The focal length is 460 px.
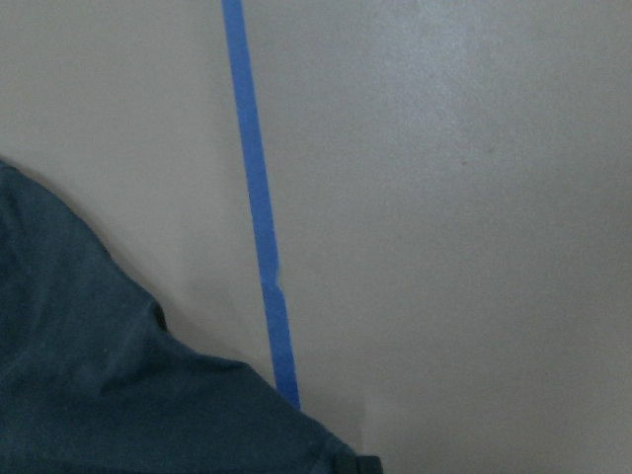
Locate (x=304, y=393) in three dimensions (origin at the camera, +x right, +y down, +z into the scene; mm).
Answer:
(-5, 69, 199)

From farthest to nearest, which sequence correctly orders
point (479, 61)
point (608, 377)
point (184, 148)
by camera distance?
point (184, 148) > point (479, 61) > point (608, 377)

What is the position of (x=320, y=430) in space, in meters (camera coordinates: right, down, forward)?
(0.001, 0.076, 0.178)

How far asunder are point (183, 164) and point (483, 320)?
153mm

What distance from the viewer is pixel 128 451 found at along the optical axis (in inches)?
7.76

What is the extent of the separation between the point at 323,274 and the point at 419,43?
0.11m

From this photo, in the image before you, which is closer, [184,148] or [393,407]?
[393,407]

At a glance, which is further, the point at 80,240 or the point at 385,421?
the point at 80,240

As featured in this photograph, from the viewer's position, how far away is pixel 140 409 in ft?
0.66

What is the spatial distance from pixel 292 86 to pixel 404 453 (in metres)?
0.17

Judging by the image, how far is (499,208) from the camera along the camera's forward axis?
0.613 feet

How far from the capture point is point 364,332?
0.639ft

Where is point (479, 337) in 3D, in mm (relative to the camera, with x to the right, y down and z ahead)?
(66, 41, 185)

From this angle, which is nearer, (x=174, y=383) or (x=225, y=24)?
(x=174, y=383)

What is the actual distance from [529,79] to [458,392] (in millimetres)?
132

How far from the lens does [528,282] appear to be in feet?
0.60

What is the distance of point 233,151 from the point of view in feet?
0.71

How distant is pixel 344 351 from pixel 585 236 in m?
0.11

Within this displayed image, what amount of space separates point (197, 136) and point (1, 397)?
0.16 metres

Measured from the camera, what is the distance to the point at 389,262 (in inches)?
7.68

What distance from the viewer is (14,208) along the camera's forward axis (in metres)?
0.23

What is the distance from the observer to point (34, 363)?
219 millimetres

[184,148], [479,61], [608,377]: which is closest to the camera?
[608,377]
